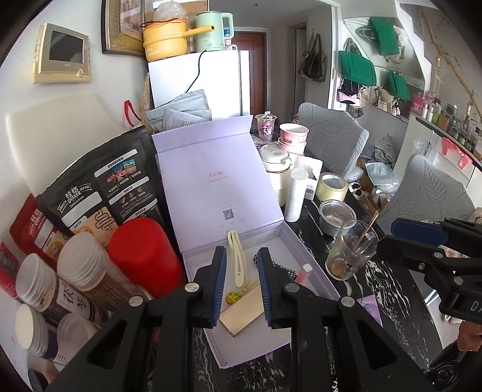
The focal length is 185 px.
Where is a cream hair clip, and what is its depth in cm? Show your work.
Position in the image: (237, 262)
Endpoints: (233, 229), (243, 288)
Size in the image = √((243 - 233)² + (288 - 229)²) = 60 px
Actual size ≈ 11.5 cm
Distance from the camera = focal length · actual size / size in the image = 185 · 11.5 / 60 = 35.5 cm
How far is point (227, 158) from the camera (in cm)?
39.8
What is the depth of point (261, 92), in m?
3.360
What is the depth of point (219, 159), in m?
0.394
